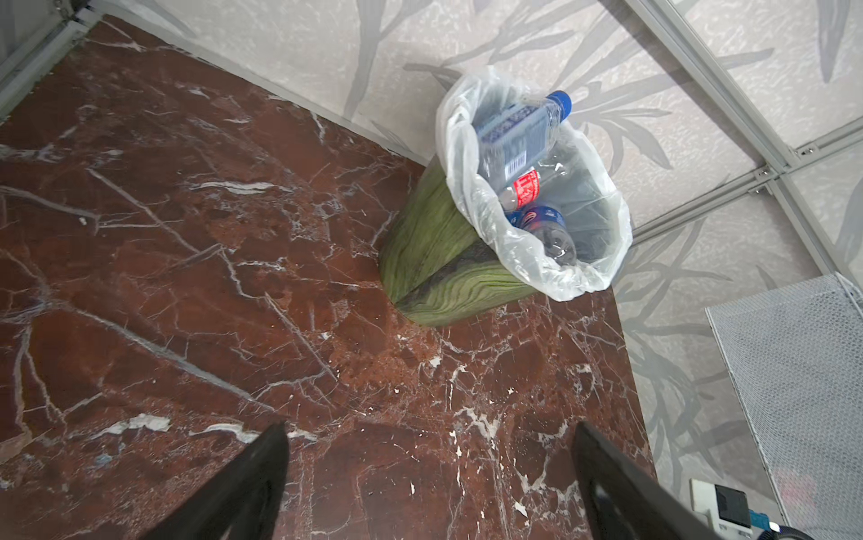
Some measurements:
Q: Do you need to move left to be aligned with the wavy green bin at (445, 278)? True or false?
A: False
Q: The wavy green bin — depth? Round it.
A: Approximately 35 cm
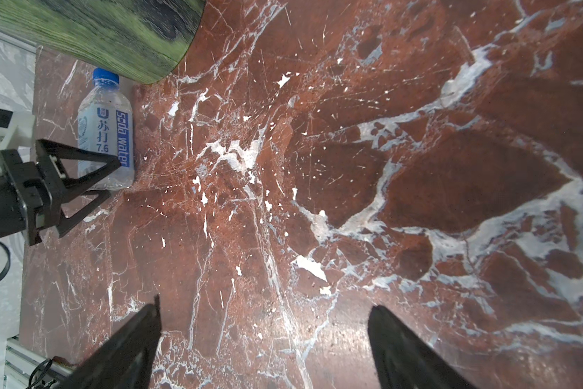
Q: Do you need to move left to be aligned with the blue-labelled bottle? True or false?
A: True
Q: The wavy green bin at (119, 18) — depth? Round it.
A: Approximately 23 cm
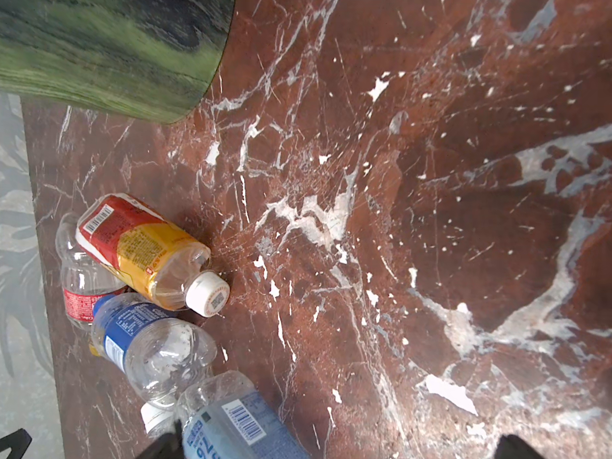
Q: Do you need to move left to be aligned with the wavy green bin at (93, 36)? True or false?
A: True
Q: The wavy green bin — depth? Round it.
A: Approximately 20 cm
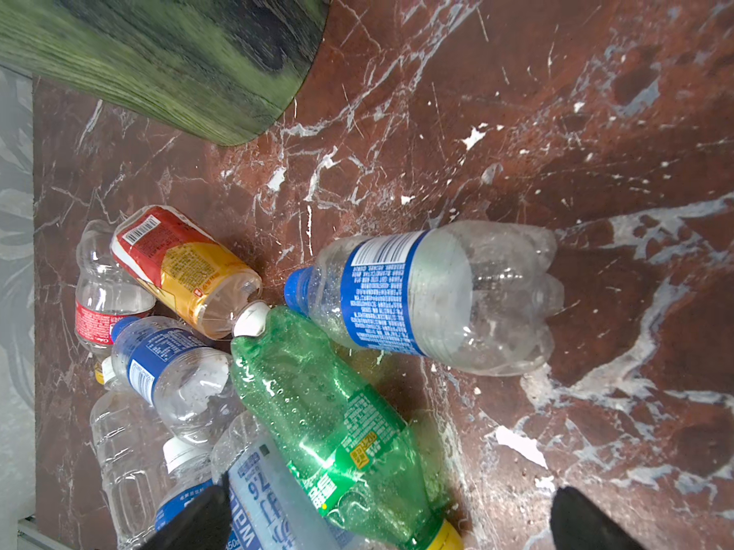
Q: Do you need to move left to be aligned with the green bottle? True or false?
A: True
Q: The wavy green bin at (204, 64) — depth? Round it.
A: Approximately 22 cm
